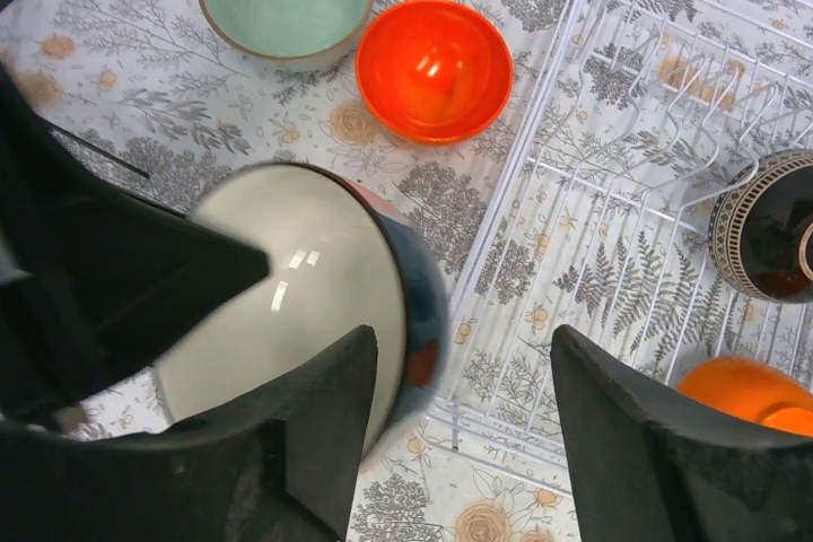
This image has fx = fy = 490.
<question>Is the orange bowl near (435, 62) located at the right of the gripper, in this picture? (yes/no)</question>
<answer>no</answer>
<question>Compute the lateral displacement of the cream-inside teal bowl near (303, 33) from the center of the fingertips.</question>
<answer>left: 13.4 cm</answer>
<question>Exercise: find the lateral displacement from the fingertips to the dish rack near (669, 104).</question>
<answer>right: 18.0 cm</answer>
<question>Could you estimate how far the dish rack is from the camera?</question>
<answer>42.8 cm</answer>
